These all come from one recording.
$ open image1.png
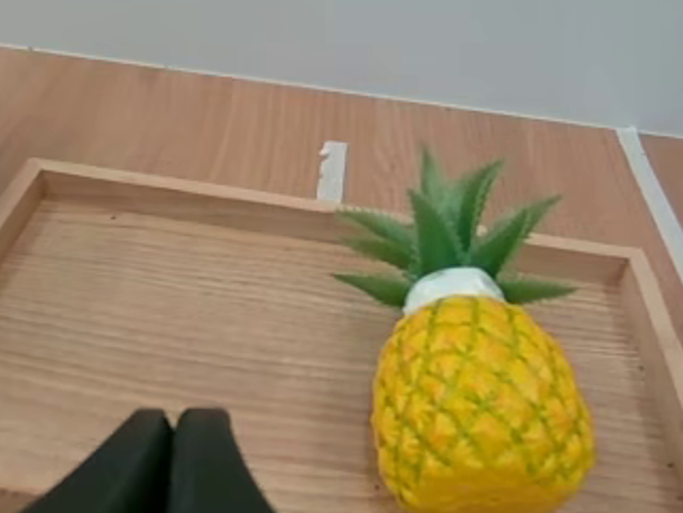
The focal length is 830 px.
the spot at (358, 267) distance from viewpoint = 33.6 cm
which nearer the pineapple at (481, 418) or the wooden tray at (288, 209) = The pineapple
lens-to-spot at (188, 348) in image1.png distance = 28.7 cm
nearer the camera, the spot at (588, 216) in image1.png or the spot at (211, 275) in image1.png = The spot at (211, 275) in image1.png
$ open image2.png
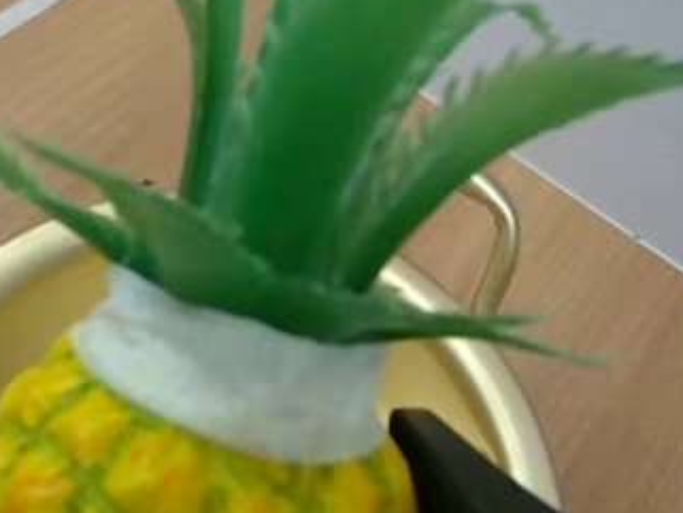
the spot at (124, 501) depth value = 8.0 cm
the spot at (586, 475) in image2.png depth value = 28.1 cm
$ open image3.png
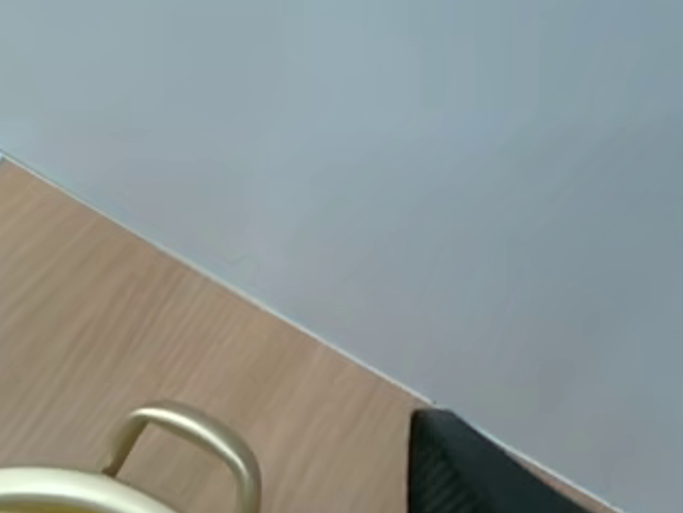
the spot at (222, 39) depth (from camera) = 27.4 cm
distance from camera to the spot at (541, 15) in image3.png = 20.7 cm
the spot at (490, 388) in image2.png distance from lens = 20.9 cm
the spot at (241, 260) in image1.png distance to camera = 32.9 cm
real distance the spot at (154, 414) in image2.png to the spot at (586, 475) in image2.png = 22.4 cm
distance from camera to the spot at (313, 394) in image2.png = 9.1 cm
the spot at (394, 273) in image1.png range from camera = 33.3 cm
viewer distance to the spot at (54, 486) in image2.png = 8.2 cm
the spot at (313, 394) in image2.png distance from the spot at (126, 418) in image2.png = 2.0 cm
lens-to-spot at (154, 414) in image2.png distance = 8.7 cm
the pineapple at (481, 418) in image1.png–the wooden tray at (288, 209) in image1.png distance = 15.1 cm
